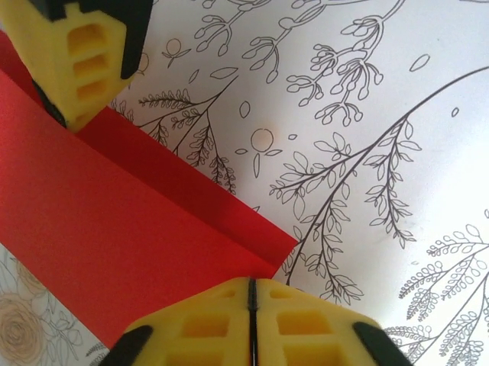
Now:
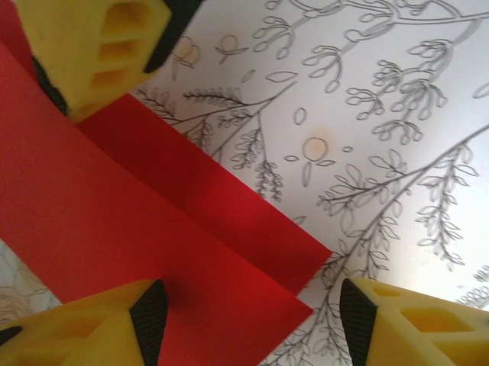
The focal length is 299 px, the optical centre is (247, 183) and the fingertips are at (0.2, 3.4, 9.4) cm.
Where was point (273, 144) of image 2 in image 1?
[223, 139]
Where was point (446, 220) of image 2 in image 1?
[394, 198]
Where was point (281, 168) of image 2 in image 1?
[232, 161]
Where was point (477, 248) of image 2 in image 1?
[428, 223]
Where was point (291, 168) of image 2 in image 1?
[242, 161]
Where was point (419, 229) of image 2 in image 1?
[369, 209]
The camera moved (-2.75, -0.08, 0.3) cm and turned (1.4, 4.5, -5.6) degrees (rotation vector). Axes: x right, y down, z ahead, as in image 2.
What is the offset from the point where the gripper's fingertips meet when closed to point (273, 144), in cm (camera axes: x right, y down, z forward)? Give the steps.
Match in image 1: (223, 139)
Lens distortion: small
With the camera's turn undone = (223, 139) rotated by (-1.4, -4.5, 5.6) degrees = (203, 143)
Shift in x = 203 − 273 = -70 px
Pixels from centre = 203 − 247 = -44 px
Depth = (focal length × move right − pixels from centre × move ahead) / shift = (299 × (-2.75) − (-44) × 0.3) / (-70) = (-822.25 − (-13.2)) / (-70) = -809.05 / (-70) = 11.6 cm
Right of the camera = (x − centre x) × depth / focal length = (273 − 247) × 11.6 / 299 = 1.0 cm
Down from the camera = (y − centre y) × depth / focal length = (144 − 183) × 11.6 / 299 = -1.5 cm
From the fingertips = (right, down, depth) − fingertips = (1.0, -1.5, 11.6) − (0.2, 3.4, 9.4) = (0.8, -4.9, 2.2) cm
Between the fingers? no
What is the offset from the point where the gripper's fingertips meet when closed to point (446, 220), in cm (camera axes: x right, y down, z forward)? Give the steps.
Match in image 1: (394, 198)
Lens distortion: small
With the camera's turn undone = (394, 198) rotated by (-1.4, -4.5, 5.6) degrees = (364, 217)
Shift in x = 364 − 446 = -82 px
Pixels from centre = 364 − 247 = 117 px
Depth = (focal length × move right − pixels from centre × move ahead) / shift = (299 × (-2.75) − 117 × 0.3) / (-82) = (-822.25 − 35.1) / (-82) = -857.35 / (-82) = 10.5 cm
Right of the camera = (x − centre x) × depth / focal length = (446 − 247) × 10.5 / 299 = 7.0 cm
Down from the camera = (y − centre y) × depth / focal length = (220 − 183) × 10.5 / 299 = 1.3 cm
From the fingertips = (right, down, depth) − fingertips = (7.0, 1.3, 10.5) − (0.2, 3.4, 9.4) = (6.8, -2.1, 1.1) cm
Between the fingers? no
